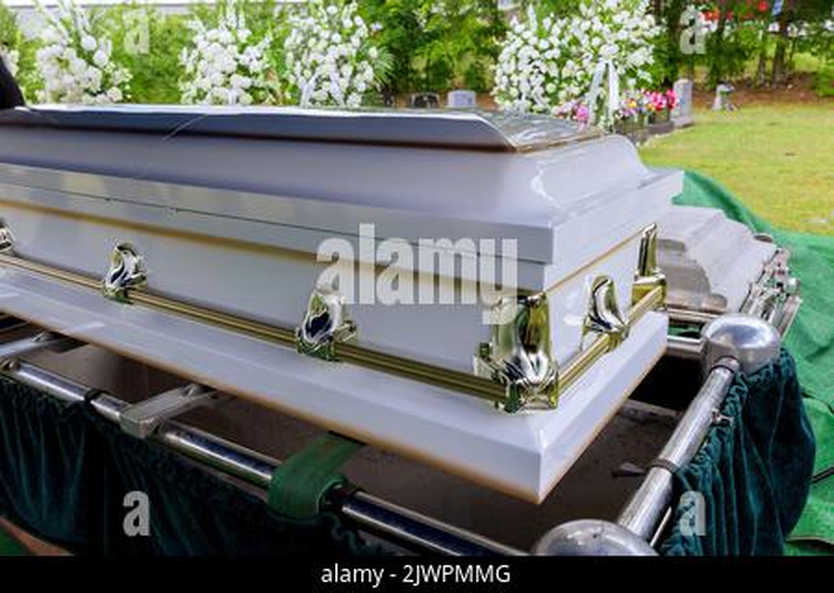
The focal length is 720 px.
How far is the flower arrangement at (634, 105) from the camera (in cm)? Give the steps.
Edge pixels: (634, 90), (634, 121)
Physical size ≈ 23.2 cm
Apparent size = 121 − 90 = 31 px
Depth = focal length × physical size ÷ apparent size = 720 × 23.2 ÷ 31 = 538.8 cm
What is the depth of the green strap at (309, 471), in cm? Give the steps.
Edge pixels: (341, 435), (279, 515)
Physical size ≈ 11.4 cm
Apparent size = √((341 − 279)² + (515 − 435)²) = 101 px
Depth = focal length × physical size ÷ apparent size = 720 × 11.4 ÷ 101 = 81.3 cm
